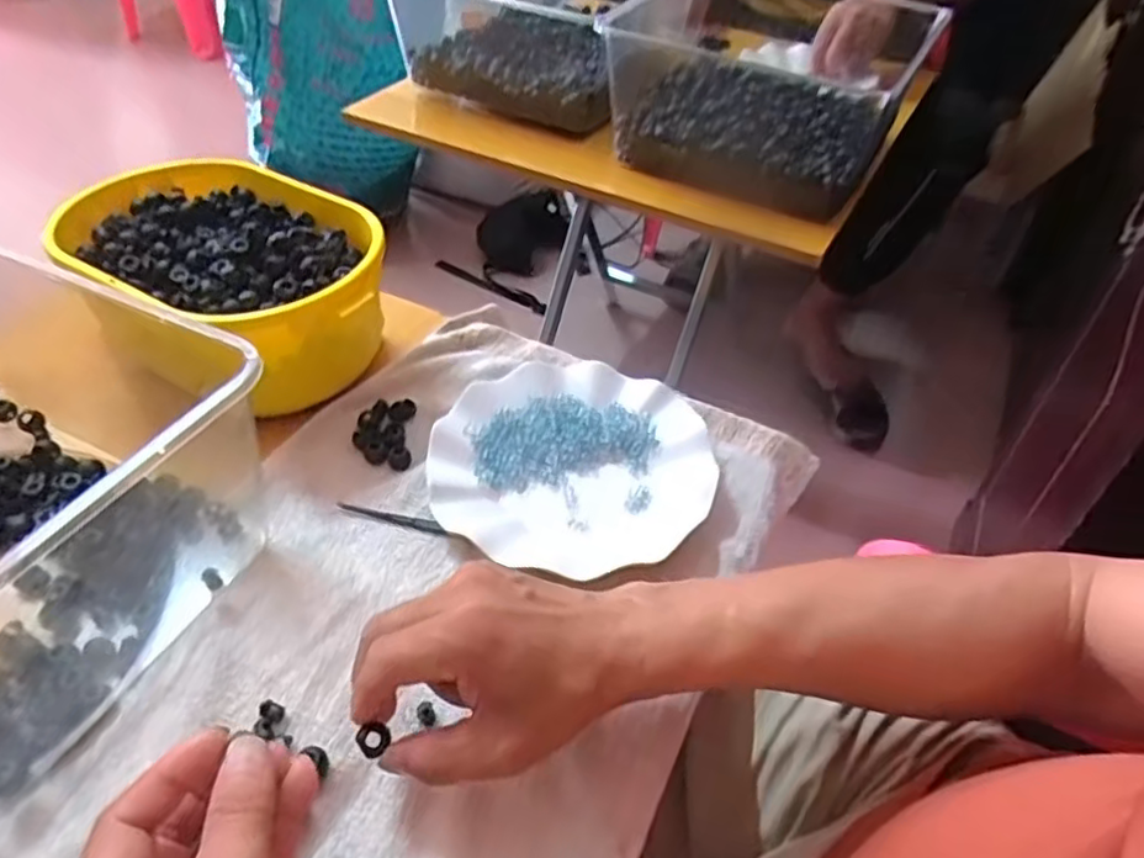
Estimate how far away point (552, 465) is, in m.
0.509
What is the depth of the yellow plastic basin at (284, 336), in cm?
57.3
